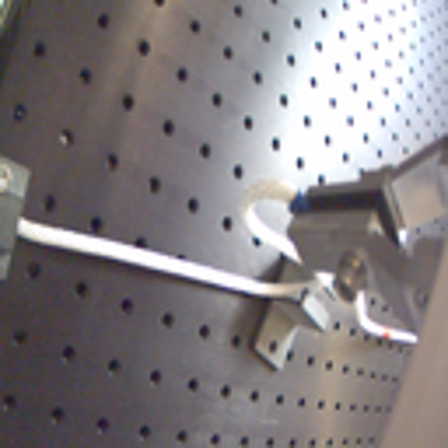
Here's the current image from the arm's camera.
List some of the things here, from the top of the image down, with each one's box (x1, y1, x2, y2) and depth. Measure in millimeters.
- metal bracket: [0, 158, 28, 280], 140 mm
- white cable: [18, 217, 312, 301], 146 mm
- metal bracket: [256, 262, 329, 371], 240 mm

